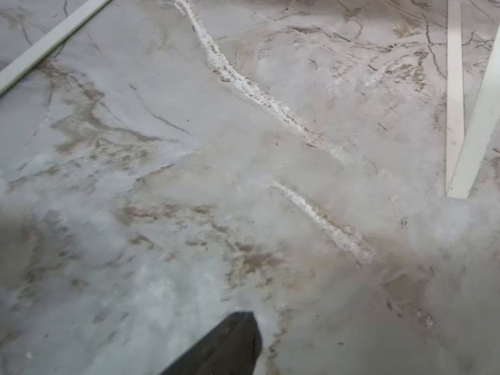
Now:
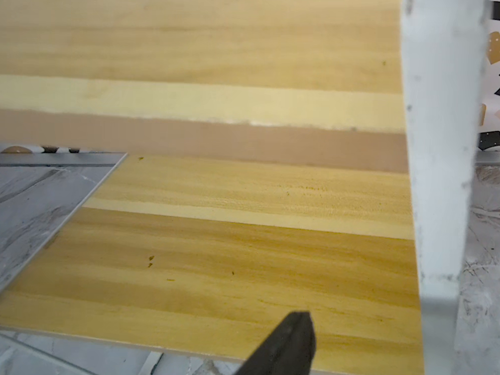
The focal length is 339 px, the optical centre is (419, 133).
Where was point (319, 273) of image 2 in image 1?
out of view
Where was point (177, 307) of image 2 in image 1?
out of view
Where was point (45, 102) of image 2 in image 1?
out of view
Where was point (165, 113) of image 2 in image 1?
out of view
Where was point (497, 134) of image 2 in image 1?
out of view
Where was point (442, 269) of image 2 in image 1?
moved
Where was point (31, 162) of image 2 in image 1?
out of view
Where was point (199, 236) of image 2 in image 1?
out of view
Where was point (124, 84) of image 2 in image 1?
out of view
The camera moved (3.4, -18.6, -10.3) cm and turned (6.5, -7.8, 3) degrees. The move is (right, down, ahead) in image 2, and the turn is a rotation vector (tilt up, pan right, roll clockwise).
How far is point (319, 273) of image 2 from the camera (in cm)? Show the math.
Match in image 1: out of view, so can't triangulate
Depth ≈ 21.9 cm
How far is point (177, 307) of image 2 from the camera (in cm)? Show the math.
Match in image 1: out of view, so can't triangulate
Depth ≈ 21.0 cm
